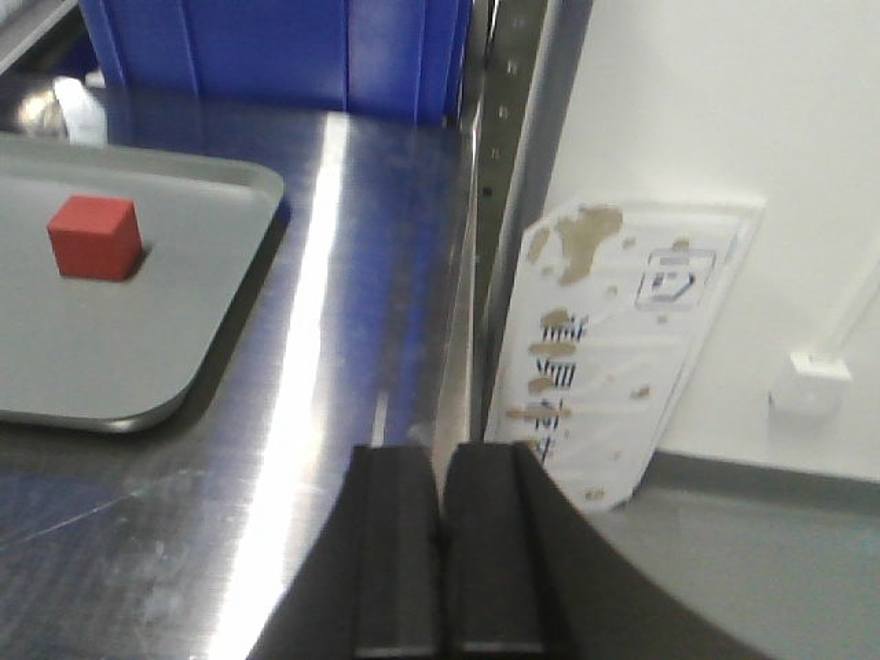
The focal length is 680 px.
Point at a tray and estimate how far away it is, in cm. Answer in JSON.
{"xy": [99, 356], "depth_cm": 33.6}
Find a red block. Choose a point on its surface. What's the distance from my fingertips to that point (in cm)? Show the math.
Where the fingertips would meet: at (443, 475), depth ≈ 12.0 cm
Red block: at (92, 233), depth ≈ 35.8 cm
Ahead = object depth - fingertip depth = 35.8 - 12.0 = 23.8 cm
Right of the fingertips ≈ -18.4 cm
Down from the fingertips ≈ -6.9 cm
Straight-line distance = √(ahead² + right² + down²) = √(23.8² + (-18.4)² + (-6.9)²) = 30.9 cm
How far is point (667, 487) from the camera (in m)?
1.252
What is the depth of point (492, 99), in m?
0.713
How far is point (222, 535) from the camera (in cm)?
27.3
